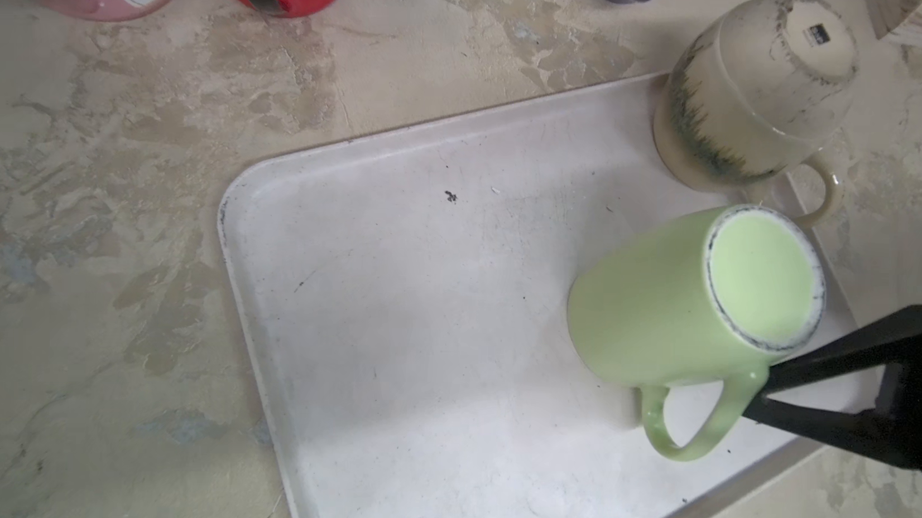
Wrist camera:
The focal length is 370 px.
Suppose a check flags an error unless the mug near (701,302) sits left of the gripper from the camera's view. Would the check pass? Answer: No
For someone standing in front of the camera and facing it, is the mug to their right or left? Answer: Left
